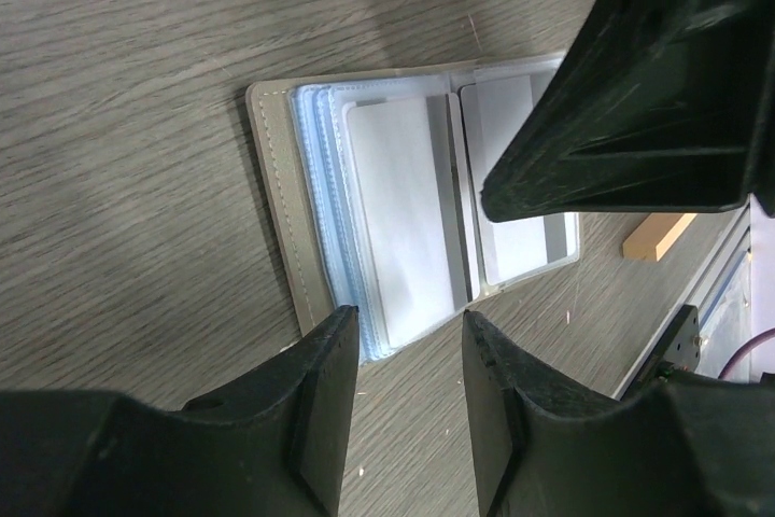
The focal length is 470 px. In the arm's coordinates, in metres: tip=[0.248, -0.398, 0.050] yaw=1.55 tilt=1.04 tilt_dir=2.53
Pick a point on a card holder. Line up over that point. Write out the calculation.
Card holder: at (392, 142)
Spot straight below the gripper: (374, 309)
Offset right in the picture ≈ 0.004 m
Offset up in the picture ≈ 0.057 m
Picture right, in the arm's axes = (cos(yaw), sin(yaw)) = (cos(1.55), sin(1.55)) = (0.021, 1.000)
Picture up, in the arm's axes = (-sin(yaw), cos(yaw)) = (-1.000, 0.021)
Move = offset right × picture right + offset up × picture up = 0.004 × (0.021, 1.000) + 0.057 × (-1.000, 0.021) = (-0.057, 0.005) m
New position = tip + move = (0.248, -0.398) + (-0.057, 0.005) = (0.191, -0.393) m
Length of the move = √((-0.057)² + 0.005²) = 0.057 m
Already lined up (within 0.02 m)? 0.057 ≥ 0.02, so no
